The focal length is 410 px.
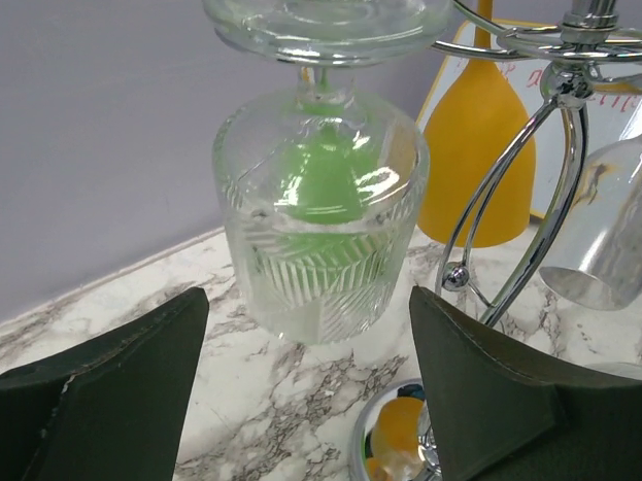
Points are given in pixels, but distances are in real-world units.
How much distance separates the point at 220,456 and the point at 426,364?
282 mm

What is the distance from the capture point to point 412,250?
56.3cm

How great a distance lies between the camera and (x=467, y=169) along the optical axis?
0.26m

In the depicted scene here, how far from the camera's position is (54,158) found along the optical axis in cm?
43.2

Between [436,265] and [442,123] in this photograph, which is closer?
[442,123]

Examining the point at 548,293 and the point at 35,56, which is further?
the point at 548,293

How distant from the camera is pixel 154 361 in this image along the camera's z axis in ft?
0.34

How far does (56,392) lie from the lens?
0.07m

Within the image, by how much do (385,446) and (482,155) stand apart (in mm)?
239

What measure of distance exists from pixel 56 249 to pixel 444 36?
75.3cm

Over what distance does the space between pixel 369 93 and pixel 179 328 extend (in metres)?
0.65

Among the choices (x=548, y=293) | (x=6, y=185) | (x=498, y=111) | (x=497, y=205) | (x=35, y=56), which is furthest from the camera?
(x=548, y=293)

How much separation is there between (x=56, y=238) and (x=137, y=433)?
18.25 inches

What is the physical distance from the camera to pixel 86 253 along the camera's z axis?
502 mm

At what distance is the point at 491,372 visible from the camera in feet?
0.25

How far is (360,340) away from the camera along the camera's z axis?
43.6 centimetres

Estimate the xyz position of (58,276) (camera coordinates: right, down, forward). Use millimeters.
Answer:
(-321, 44, 493)

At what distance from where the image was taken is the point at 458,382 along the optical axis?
97 mm

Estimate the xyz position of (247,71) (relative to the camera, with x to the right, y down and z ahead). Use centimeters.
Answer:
(-9.6, -22.3, 53.5)

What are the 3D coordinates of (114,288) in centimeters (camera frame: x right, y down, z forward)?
(-25.9, 6.1, 50.8)

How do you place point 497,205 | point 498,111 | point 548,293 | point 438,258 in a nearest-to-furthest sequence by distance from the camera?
1. point 498,111
2. point 497,205
3. point 548,293
4. point 438,258

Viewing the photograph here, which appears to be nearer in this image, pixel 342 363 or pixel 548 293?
pixel 342 363

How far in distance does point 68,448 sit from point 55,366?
0.02m
